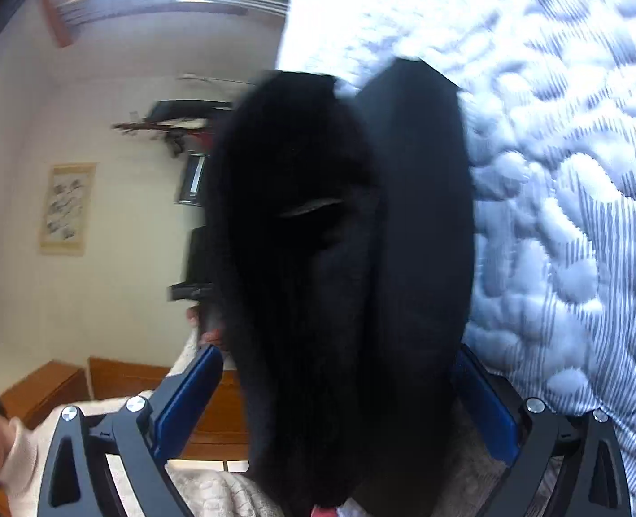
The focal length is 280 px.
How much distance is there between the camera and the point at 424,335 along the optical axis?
0.325ft

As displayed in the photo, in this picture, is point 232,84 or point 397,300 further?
point 232,84

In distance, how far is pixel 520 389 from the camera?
92 mm

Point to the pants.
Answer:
(355,290)

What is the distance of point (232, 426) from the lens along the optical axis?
2715 millimetres

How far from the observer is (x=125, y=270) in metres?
2.335

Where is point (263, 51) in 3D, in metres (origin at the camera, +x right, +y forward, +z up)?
(-0.542, 2.051, 1.965)

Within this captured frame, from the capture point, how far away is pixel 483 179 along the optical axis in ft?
0.378

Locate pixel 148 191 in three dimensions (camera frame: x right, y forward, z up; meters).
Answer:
(-1.696, 2.338, 0.681)

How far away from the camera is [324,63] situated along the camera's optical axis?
42.6 cm

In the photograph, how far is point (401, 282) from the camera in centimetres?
10.1

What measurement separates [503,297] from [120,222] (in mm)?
3031

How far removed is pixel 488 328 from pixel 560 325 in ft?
0.135

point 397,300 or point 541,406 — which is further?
point 397,300

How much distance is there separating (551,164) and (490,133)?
0.040 meters

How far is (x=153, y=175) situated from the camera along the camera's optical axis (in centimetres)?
233.7

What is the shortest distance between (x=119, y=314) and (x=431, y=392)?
10.315ft

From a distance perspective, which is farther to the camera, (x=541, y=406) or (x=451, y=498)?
(x=451, y=498)
